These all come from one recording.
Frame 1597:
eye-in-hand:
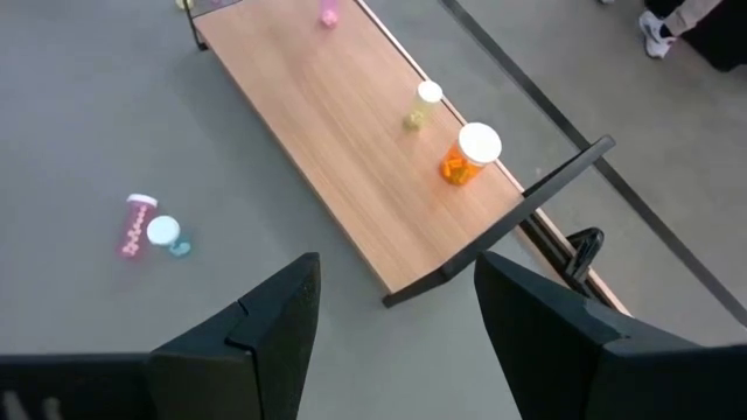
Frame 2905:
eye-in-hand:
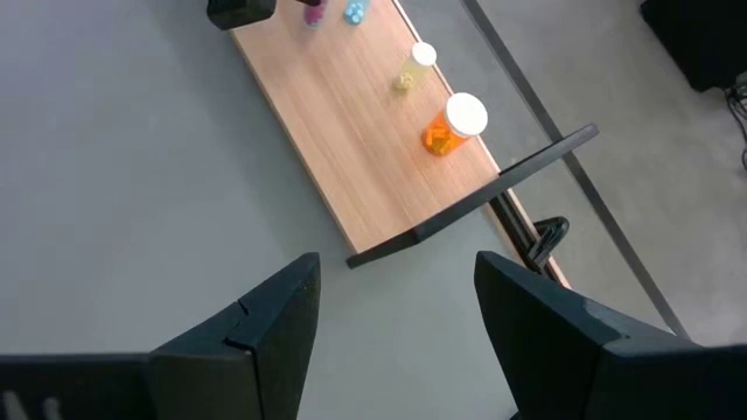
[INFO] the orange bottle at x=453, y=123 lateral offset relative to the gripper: right by 69 millimetres
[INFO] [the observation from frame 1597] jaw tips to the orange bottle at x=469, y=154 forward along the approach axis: 266 millimetres
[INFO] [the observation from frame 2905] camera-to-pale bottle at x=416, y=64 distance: 379 millimetres
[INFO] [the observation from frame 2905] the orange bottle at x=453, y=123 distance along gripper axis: 270 millimetres
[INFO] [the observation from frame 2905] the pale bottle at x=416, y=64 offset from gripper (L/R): right by 36 millimetres
